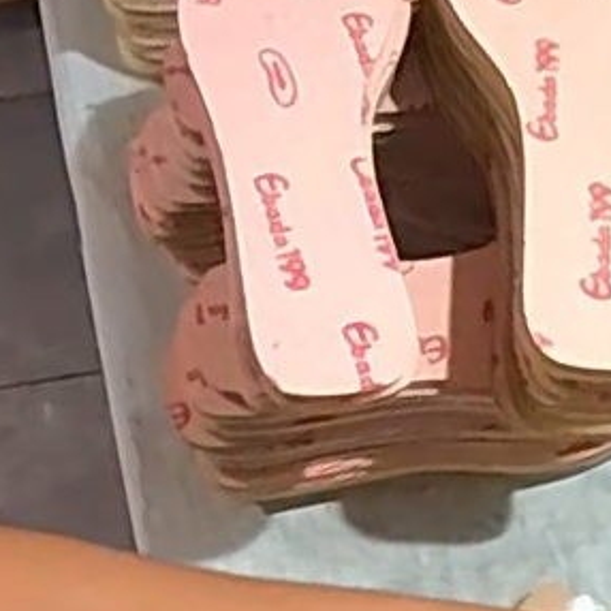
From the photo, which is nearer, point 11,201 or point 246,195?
point 246,195

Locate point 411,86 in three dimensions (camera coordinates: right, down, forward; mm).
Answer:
(46, -95, 565)

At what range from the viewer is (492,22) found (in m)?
0.512

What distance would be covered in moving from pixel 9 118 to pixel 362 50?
4.043 ft

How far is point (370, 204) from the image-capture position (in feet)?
1.545

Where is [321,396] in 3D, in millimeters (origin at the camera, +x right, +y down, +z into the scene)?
(6, 31, 438)

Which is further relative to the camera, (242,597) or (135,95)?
(135,95)

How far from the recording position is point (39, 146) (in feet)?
5.350

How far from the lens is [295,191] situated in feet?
1.535

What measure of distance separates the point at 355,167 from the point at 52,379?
105.9 centimetres

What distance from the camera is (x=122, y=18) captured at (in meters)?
0.681

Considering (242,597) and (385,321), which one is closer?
(242,597)

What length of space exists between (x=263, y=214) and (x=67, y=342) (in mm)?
1060

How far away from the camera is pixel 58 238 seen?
5.177 ft

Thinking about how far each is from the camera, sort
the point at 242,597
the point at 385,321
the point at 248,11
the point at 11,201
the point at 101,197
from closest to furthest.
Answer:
1. the point at 242,597
2. the point at 385,321
3. the point at 248,11
4. the point at 101,197
5. the point at 11,201

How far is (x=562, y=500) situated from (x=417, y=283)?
16.5 cm

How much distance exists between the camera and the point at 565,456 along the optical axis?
0.590 meters

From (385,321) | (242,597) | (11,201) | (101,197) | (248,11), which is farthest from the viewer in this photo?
(11,201)

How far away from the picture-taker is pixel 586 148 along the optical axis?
1.589ft

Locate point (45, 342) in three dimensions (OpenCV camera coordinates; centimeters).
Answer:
(-30.7, 4.5, 151.2)

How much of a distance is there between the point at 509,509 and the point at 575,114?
21.1cm

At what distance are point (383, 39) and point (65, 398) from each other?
1.038m

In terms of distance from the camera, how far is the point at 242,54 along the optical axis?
0.490 metres
